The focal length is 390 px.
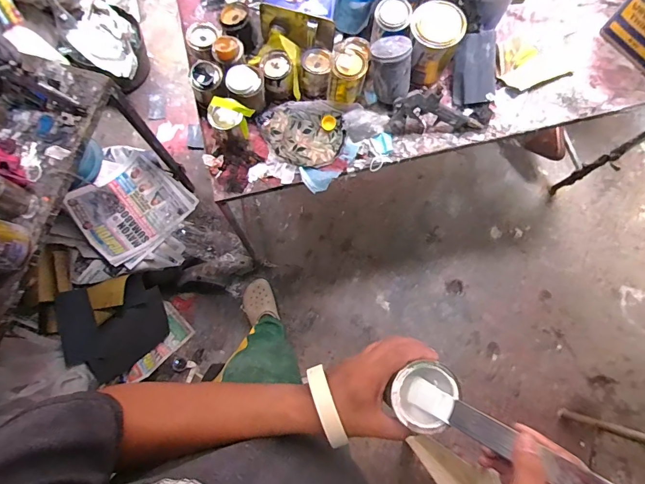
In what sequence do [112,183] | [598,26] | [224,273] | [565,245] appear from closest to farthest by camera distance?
[598,26] < [112,183] < [224,273] < [565,245]

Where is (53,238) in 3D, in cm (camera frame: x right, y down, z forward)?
(-85.3, -1.0, 116.6)

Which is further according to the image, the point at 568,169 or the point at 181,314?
the point at 568,169

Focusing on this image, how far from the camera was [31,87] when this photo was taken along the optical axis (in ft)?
2.50

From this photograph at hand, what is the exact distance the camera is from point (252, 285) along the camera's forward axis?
1.45 metres

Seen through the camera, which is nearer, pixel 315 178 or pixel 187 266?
pixel 315 178

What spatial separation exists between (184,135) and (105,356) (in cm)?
93.3

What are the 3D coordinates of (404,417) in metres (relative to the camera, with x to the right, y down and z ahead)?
(0.084, 0.182, 0.405)

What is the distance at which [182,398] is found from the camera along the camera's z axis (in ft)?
1.32

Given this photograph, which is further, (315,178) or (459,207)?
(459,207)

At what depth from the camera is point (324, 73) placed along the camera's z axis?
0.84 metres

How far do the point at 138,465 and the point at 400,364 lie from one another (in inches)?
11.13

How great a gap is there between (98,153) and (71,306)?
0.54m

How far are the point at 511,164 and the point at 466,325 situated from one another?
70.2cm

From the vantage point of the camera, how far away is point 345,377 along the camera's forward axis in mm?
419

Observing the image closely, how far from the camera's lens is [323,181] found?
2.703 ft

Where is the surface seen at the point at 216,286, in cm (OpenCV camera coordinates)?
(-40.9, 17.0, 145.2)

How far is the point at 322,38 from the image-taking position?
847mm

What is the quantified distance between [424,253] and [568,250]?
0.55m

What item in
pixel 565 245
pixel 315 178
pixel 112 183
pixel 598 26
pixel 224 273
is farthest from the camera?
pixel 565 245

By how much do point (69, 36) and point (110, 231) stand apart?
90.0cm

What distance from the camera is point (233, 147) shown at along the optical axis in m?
0.85

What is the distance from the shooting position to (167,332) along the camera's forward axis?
1.42 metres
